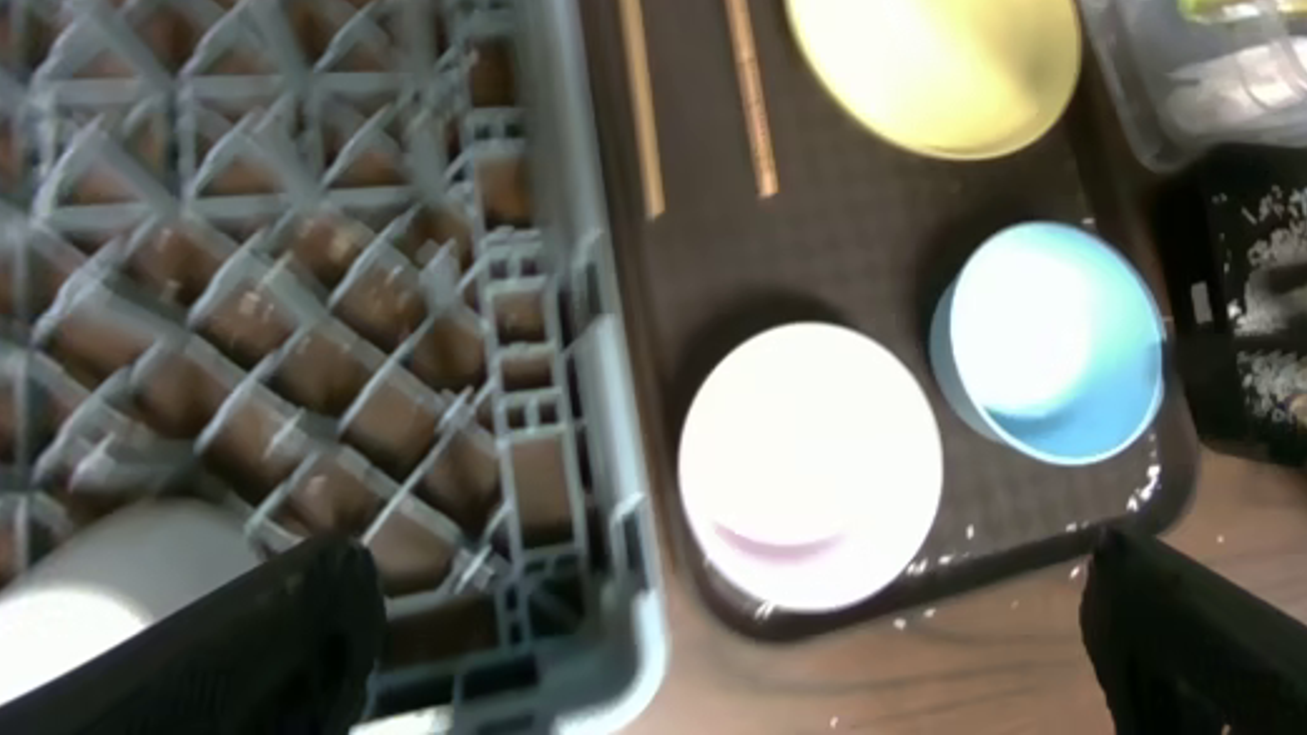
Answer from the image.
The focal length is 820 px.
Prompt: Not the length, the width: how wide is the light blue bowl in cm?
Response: Looks like 11.9 cm.

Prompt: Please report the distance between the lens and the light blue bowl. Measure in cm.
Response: It's 41.9 cm away.

